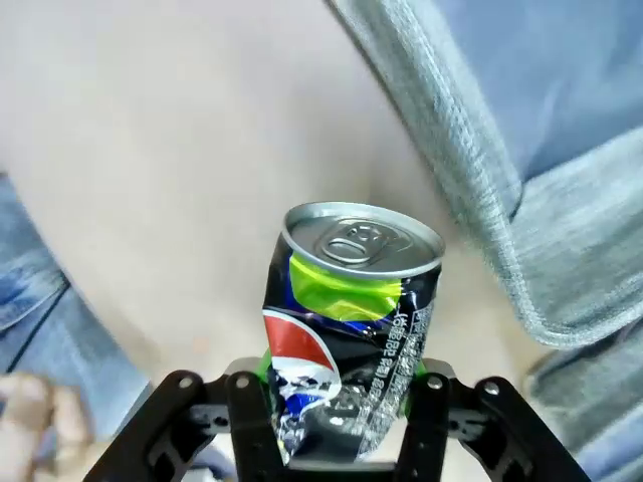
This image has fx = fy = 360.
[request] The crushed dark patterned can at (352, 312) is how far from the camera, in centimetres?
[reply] About 10.0 centimetres.
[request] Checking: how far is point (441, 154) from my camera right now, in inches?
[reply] It's about 6.4 inches away.
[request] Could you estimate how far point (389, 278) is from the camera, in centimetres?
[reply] Looks like 9.8 centimetres.
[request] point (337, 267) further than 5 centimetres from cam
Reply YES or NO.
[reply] YES
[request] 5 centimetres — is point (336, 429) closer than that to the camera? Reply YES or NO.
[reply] NO
